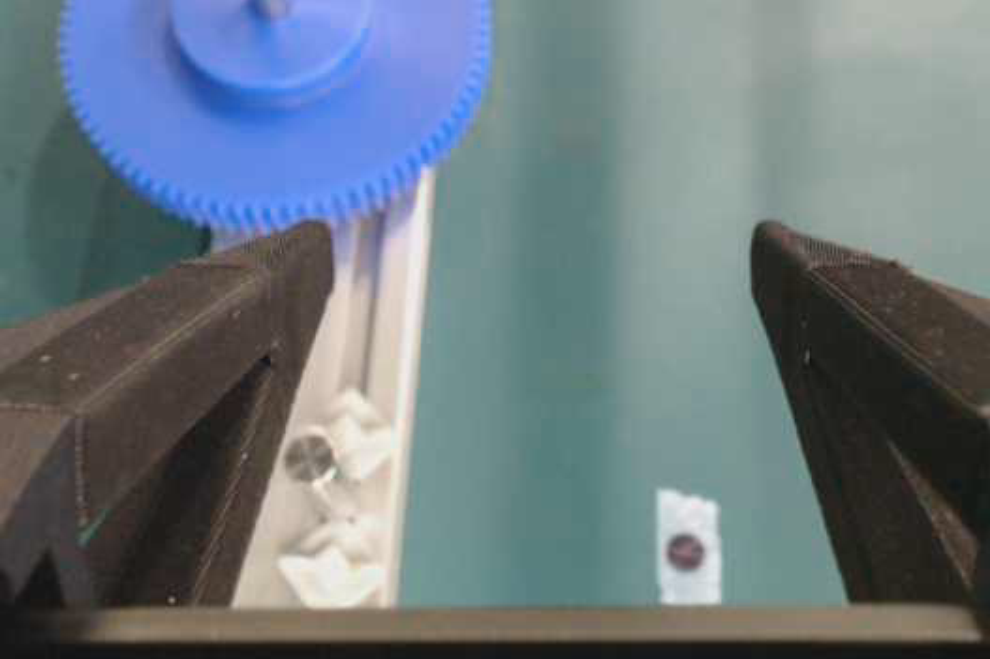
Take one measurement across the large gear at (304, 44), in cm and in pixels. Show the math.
Real size ≈ 11.9 cm
Opposite edges: (61, 44), (489, 44)
Size in the image = 489 − 61 = 428 px
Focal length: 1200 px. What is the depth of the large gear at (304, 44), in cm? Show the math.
Distance from the camera = focal length × real size / size in the image = 1200 × 11.9 / 428 = 33.4 cm
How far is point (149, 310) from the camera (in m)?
0.12
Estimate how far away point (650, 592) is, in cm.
33.0
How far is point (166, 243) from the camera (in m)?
0.37
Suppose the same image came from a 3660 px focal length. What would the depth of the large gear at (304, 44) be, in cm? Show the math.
Distance from the camera = focal length × real size / size in the image = 3660 × 11.9 / 428 = 101.8 cm
